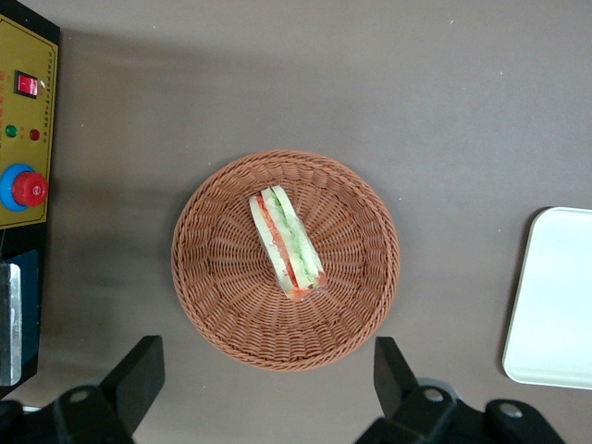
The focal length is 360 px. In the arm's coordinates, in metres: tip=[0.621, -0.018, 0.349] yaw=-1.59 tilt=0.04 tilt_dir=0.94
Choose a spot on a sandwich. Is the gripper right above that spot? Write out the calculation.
Sandwich: pixel (284, 241)
Where the gripper would land: (293, 239)
Gap right in the image ≈ -0.012 m
Gap up in the image ≈ -0.004 m
Image right, in the arm's axes = (cos(yaw), sin(yaw)) = (cos(-1.59), sin(-1.59)) = (-0.019, -1.000)
Image up, in the arm's axes = (-sin(yaw), cos(yaw)) = (1.000, -0.019)
Move = gap right × image right + gap up × image up = -0.012 × (-0.019, -1.000) + (-0.004) × (1.000, -0.019) = (-0.004, 0.012) m
New position = tip + move = (0.621, -0.018) + (-0.004, 0.012) = (0.617, -0.006) m
Distance to move = √((-0.004)² + 0.012²) = 0.013 m
Lined up (within 0.02 m)? 0.013 < 0.02, so yes
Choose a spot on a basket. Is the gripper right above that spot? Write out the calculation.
Basket: pixel (214, 277)
Where the gripper would land: (293, 239)
Gap right in the image ≈ -0.118 m
Gap up in the image ≈ -0.067 m
Image right, in the arm's axes = (cos(yaw), sin(yaw)) = (cos(-1.59), sin(-1.59)) = (-0.019, -1.000)
Image up, in the arm's axes = (-sin(yaw), cos(yaw)) = (1.000, -0.019)
Move = gap right × image right + gap up × image up = -0.118 × (-0.019, -1.000) + (-0.067) × (1.000, -0.019) = (-0.065, 0.119) m
New position = tip + move = (0.621, -0.018) + (-0.065, 0.119) = (0.556, 0.101) m
Distance to move = √((-0.065)² + 0.119²) = 0.136 m
Lined up (within 0.02 m)? 0.136 ≥ 0.02, so no
